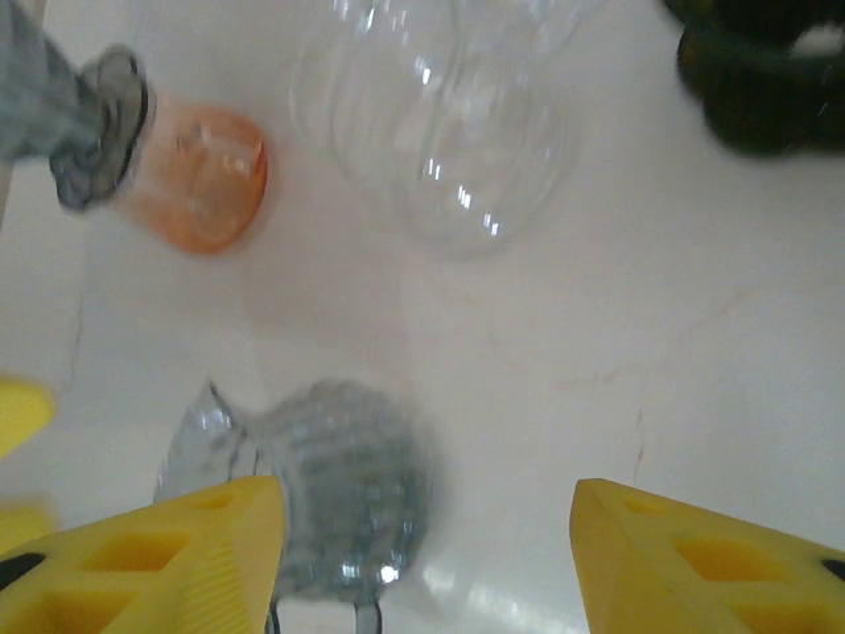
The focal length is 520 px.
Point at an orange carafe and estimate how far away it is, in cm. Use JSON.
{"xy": [194, 185], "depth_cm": 31.2}
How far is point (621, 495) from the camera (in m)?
0.082
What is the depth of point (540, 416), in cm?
23.8
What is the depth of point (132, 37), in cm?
47.4
